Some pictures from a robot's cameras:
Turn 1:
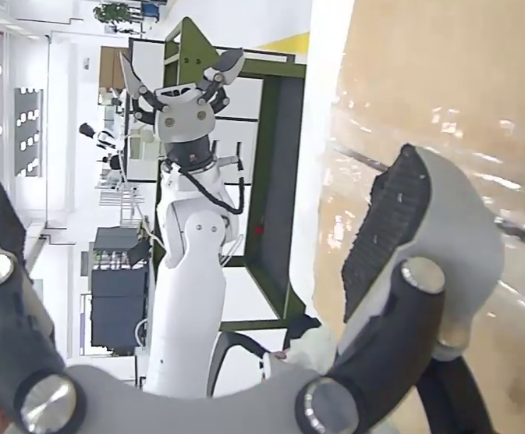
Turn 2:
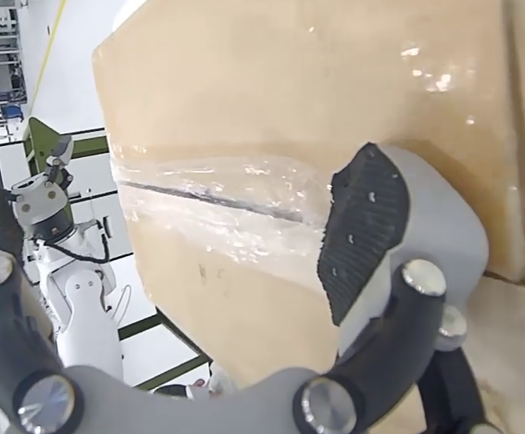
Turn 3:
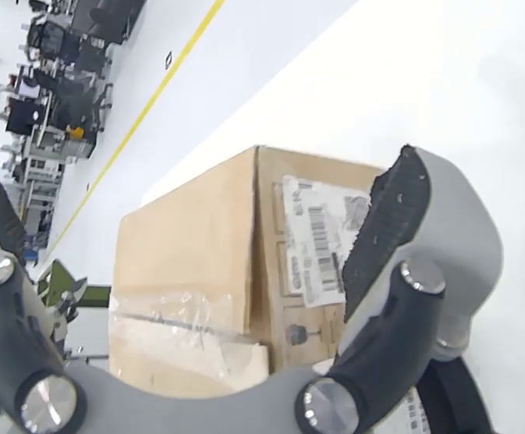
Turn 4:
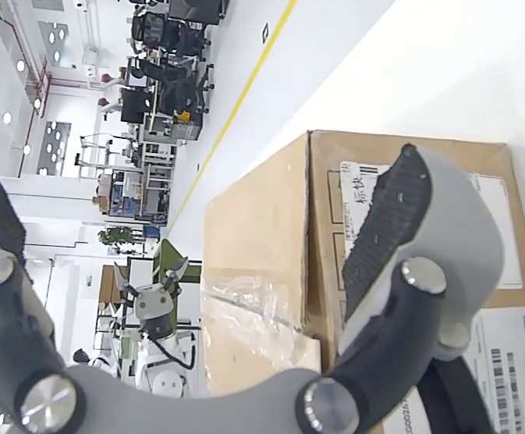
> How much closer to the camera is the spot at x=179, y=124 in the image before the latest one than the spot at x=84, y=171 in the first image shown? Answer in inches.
131.7 inches.
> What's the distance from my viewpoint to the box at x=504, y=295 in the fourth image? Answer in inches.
10.5 inches.
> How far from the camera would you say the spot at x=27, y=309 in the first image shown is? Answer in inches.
2.9 inches.
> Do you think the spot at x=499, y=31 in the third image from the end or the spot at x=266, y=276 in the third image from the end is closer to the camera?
The spot at x=499, y=31 in the third image from the end.
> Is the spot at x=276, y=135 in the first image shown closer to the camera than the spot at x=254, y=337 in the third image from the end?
Nope.
